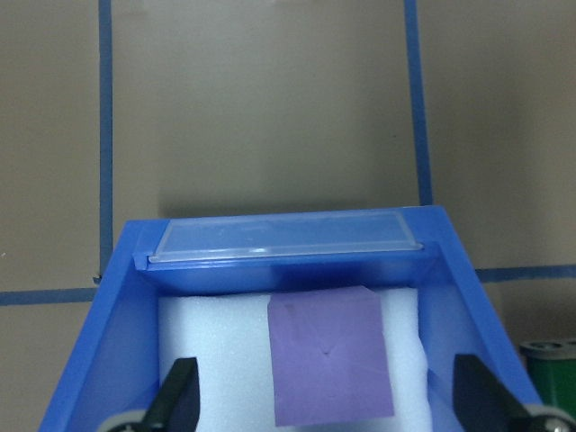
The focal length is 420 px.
I want to know how far the spot at pixel 144,163 is from the spot at pixel 347,112. [cm] -> 15.6 centimeters.
Tell me how far it is between the spot at pixel 532,348 and the spot at pixel 287,143. [cm] -> 20.4 centimeters.
How far is the spot at pixel 20,283 from where the picture was taken? [cm] -> 29.9 centimeters.
Which is the far one, the spot at pixel 287,143 or the spot at pixel 148,342? -> The spot at pixel 287,143.
Which object has the greater depth, the spot at pixel 532,348 or the spot at pixel 144,163? -> The spot at pixel 144,163.
What's the depth to the spot at pixel 347,112? [cm] -> 31.0 centimeters.
